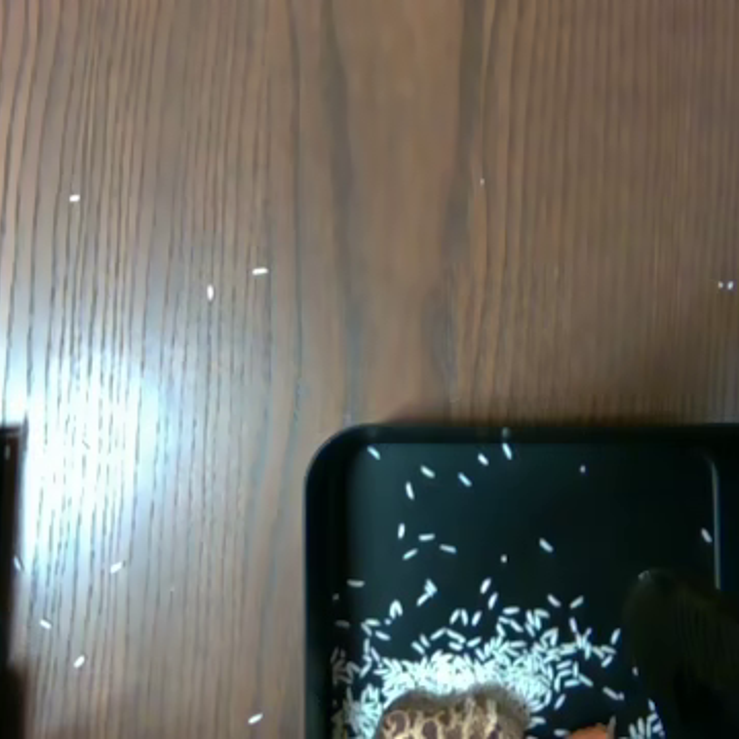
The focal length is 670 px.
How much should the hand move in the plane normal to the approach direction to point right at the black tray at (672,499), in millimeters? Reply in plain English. To center the black tray at (672,499) on the tool axis, the gripper moves 154 millimeters to the right and 103 millimeters down.
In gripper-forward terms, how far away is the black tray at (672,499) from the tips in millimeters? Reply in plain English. For the fingertips to be even with the black tray at (672,499), the arm must advance 161 millimeters.
